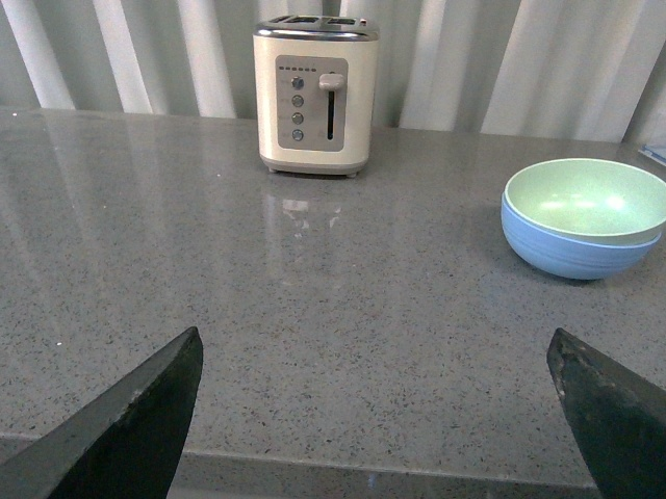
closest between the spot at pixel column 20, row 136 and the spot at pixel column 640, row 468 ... The spot at pixel column 640, row 468
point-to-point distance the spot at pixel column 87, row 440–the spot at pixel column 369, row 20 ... 73.7 centimetres
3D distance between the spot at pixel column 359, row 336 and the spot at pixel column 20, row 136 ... 71.3 centimetres
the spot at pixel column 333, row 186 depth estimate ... 54.5 centimetres
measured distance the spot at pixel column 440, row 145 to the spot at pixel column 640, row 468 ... 69.8 centimetres
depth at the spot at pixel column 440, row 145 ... 71.9 centimetres
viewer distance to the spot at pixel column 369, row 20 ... 66.8 centimetres
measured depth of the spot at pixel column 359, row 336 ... 31.2 centimetres
